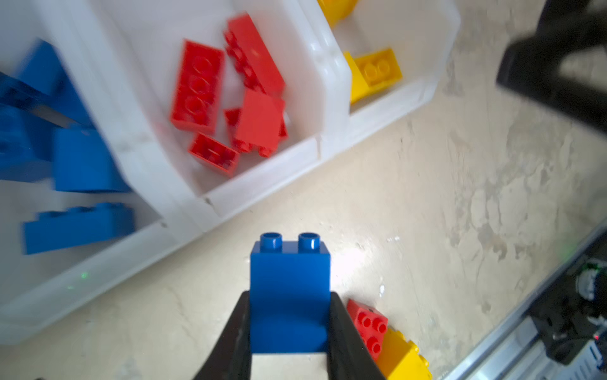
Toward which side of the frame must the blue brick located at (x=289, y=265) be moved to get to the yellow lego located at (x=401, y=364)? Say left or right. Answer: Right
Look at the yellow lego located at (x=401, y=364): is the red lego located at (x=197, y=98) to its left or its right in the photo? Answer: Left
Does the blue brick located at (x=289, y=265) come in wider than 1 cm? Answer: Yes
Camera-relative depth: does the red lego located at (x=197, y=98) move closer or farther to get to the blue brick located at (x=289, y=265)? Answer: Closer
